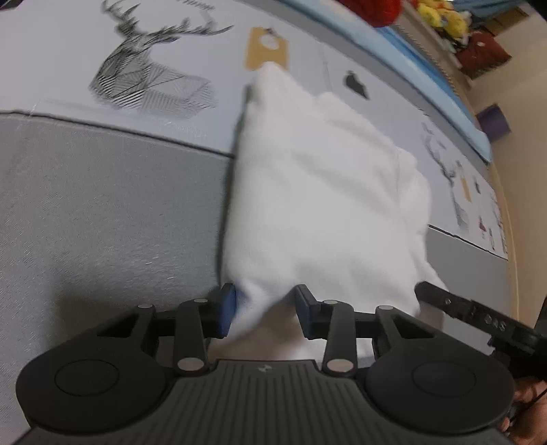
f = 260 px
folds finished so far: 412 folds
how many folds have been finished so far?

412 folds have been finished so far.

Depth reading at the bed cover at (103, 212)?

14.6 cm

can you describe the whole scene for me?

a crumpled white cloth lies on a grey fabric surface with a scattered brownish print. a black gripper reaches in from the bottom, and there's some spotted, colourful fabric in the top right corner. dark-tipped fingers show at the right edge.

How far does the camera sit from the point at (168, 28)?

20.8 cm

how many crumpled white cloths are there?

just one

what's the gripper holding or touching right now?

it's at the near end of a bunched-up white cloth and looks to be touching it.

